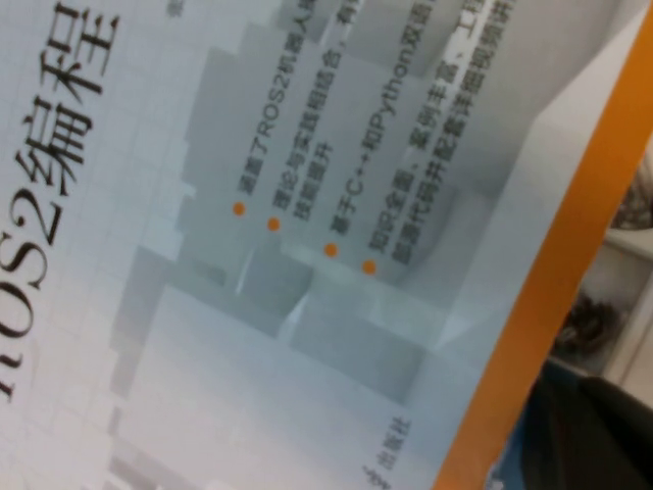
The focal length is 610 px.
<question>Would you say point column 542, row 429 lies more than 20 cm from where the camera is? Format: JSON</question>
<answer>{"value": false}</answer>
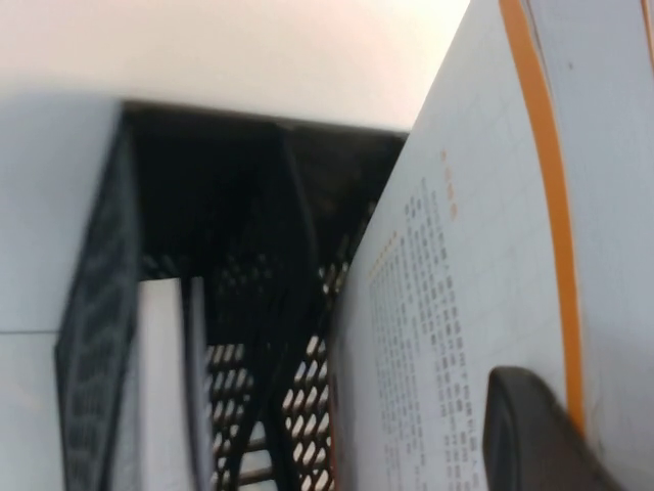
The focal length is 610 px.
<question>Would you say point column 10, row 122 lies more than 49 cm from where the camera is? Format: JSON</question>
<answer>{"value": false}</answer>
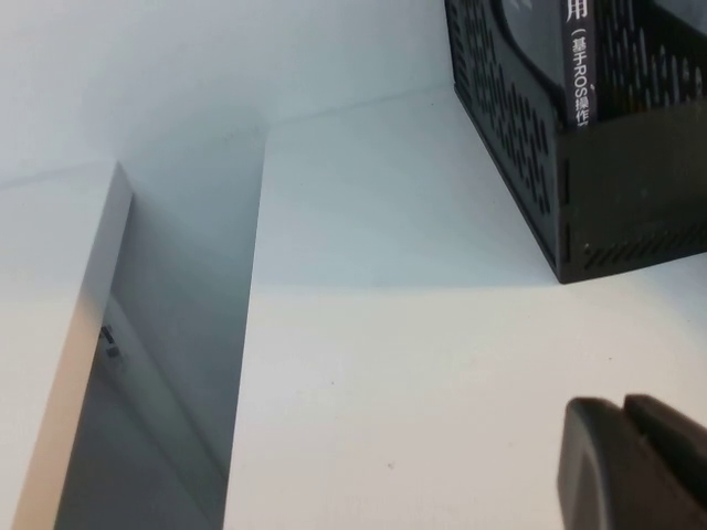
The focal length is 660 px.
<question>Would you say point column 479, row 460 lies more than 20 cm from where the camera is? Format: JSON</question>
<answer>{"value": true}</answer>
